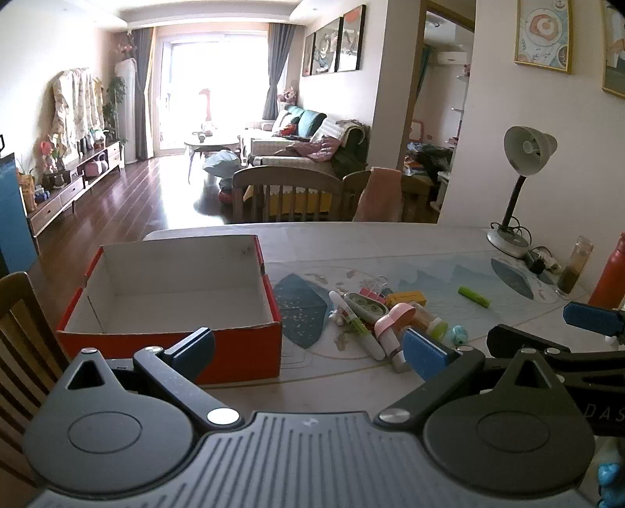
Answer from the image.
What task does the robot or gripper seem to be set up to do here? Putting small items into a box
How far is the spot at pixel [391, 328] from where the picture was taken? 41.6 cm or so.
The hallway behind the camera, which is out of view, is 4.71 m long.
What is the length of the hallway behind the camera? The hallway behind the camera is 4.71 m long.
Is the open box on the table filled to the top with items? No, the inside of the box that can be seen looks empty.
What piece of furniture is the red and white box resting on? The red and white box is on the table.
